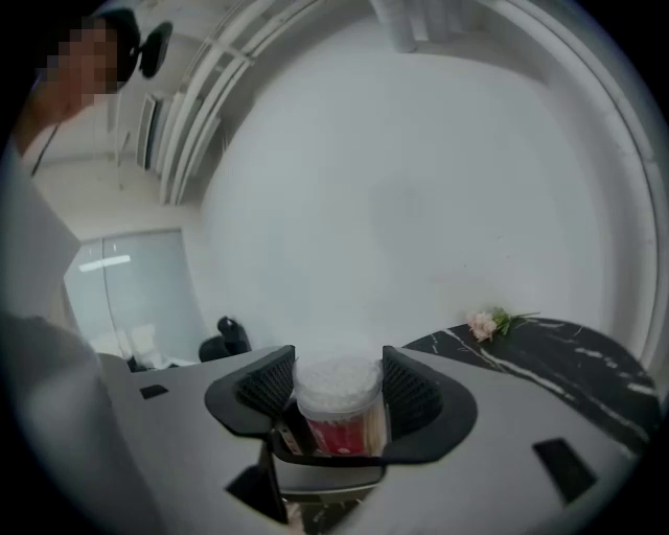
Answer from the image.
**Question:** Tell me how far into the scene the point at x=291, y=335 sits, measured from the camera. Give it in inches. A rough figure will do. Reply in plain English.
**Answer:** In this image, the depth of the point at x=291, y=335 is roughly 44in.

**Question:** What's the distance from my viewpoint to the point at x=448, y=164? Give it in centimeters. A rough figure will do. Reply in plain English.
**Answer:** The point at x=448, y=164 is at a depth of 47cm.

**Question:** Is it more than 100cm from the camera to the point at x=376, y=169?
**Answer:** No

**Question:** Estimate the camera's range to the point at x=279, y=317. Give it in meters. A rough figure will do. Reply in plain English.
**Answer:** In camera coordinates, the point at x=279, y=317 has a depth of 1.13m.

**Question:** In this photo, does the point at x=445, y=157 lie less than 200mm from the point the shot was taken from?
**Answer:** No

